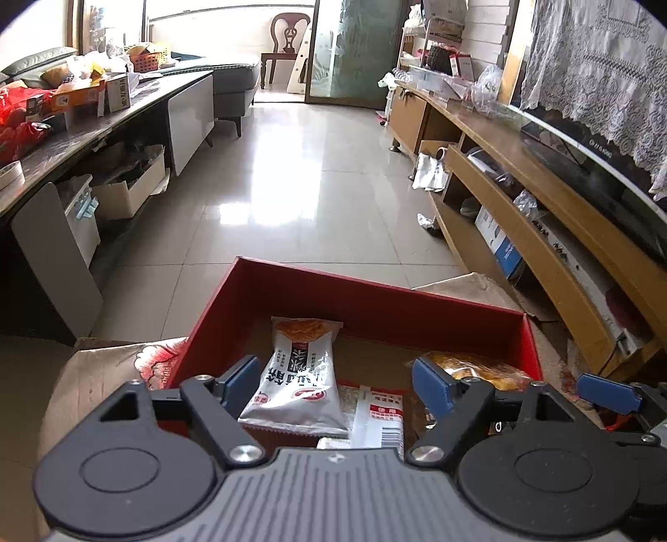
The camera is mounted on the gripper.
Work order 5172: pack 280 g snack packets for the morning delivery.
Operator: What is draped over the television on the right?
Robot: A white lace cloth
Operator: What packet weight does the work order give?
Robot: The work order gives a packet weight of 280 g.
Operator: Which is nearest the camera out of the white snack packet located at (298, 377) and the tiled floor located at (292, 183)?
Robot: The white snack packet
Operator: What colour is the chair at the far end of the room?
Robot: The chair is brown.
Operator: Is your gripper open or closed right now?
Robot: My gripper is open, with its blue-tipped fingers spread apart.
